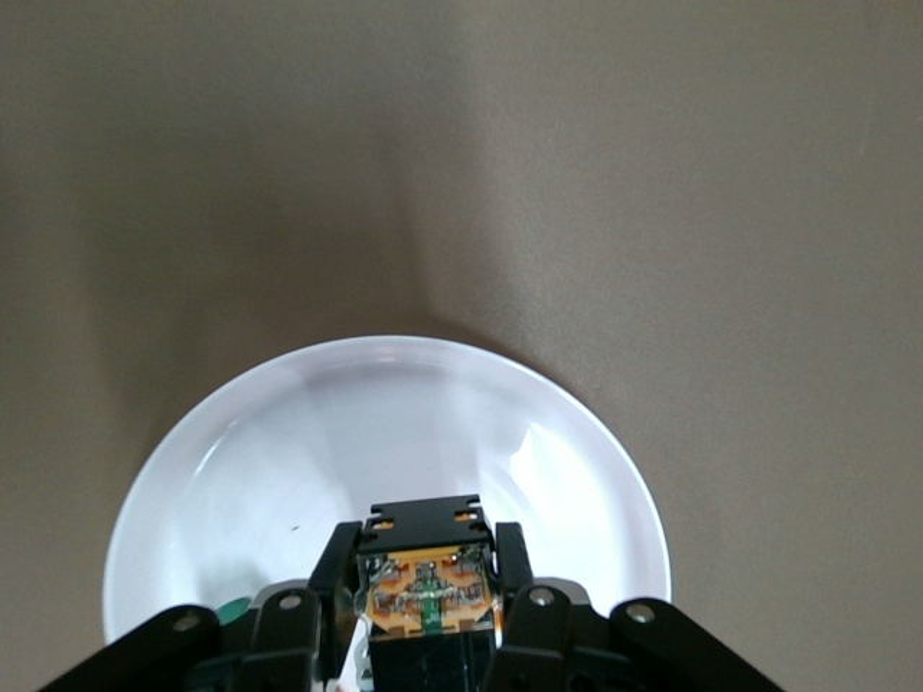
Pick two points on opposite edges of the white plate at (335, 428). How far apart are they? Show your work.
Actual size ≈ 16.1 cm
Opposite edges: (129, 495), (634, 467)
Apparent size = √((634 - 129)² + (495 - 467)²) = 506 px
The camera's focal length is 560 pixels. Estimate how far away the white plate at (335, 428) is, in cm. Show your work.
Distance from the camera = focal length × actual size / apparent size = 560 × 16.1 / 506 = 17.8 cm
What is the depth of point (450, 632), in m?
0.133
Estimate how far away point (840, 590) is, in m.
0.207
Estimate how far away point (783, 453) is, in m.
0.199
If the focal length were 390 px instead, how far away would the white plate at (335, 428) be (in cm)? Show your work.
Distance from the camera = focal length × actual size / apparent size = 390 × 16.1 / 506 = 12.4 cm
